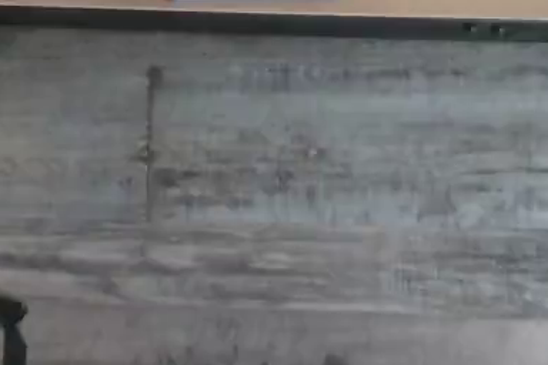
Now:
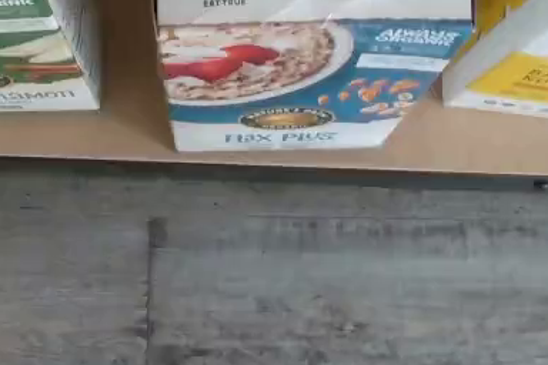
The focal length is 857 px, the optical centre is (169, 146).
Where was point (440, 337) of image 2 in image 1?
[386, 159]
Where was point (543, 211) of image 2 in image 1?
[474, 57]
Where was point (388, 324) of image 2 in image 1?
[345, 149]
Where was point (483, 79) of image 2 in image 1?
out of view
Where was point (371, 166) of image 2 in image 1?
[331, 12]
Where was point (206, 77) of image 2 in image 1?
out of view
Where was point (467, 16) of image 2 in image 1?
out of view
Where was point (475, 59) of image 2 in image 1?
out of view
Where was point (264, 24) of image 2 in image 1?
out of view
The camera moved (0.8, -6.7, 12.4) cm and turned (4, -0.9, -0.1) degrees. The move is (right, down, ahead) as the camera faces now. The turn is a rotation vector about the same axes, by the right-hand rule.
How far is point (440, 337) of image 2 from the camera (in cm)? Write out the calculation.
Match in image 1: (386, 159)
Lens distortion: small
With the camera's turn undone = (386, 159) rotated by (-4, 0.9, 0.1) degrees = (401, 220)
Shift in y = 220 - 337 = -117 px
Pixels from centre = 220 - 146 = 74 px
Depth = (focal length × move down - pixels from centre × move ahead) / shift = (857 × (-6.7) - 74 × 12.4) / (-117) = (-5741.9 - 917.6) / (-117) = -6659.5 / (-117) = 56.9 cm
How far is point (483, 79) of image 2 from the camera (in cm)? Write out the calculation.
Match in image 1: out of view, so can't triangulate
Estimated depth ≈ 46.4 cm
